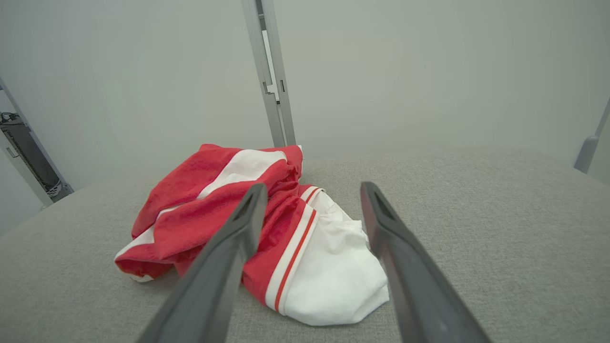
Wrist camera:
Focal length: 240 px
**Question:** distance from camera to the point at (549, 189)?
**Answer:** 0.309 meters.

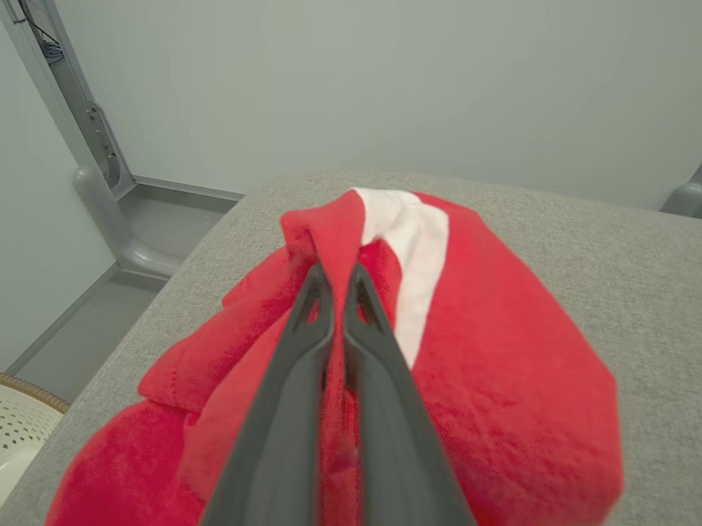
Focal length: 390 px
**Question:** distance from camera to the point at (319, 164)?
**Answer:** 0.649 meters.

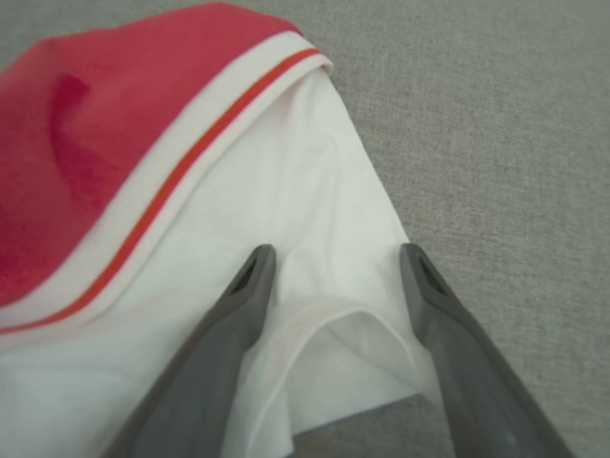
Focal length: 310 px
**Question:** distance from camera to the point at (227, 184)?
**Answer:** 0.106 meters.

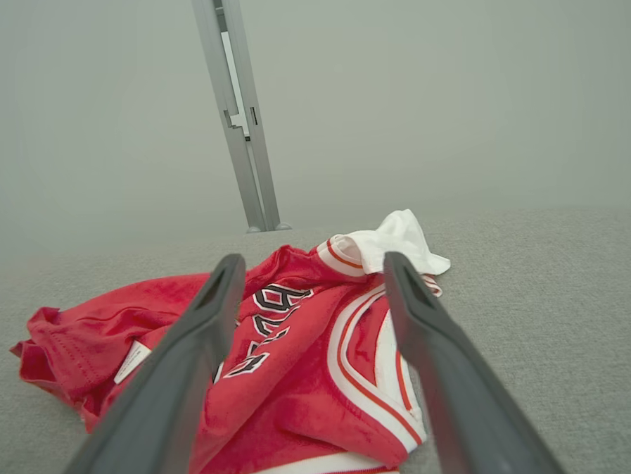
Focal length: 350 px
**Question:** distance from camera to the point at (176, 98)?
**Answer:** 0.679 meters.

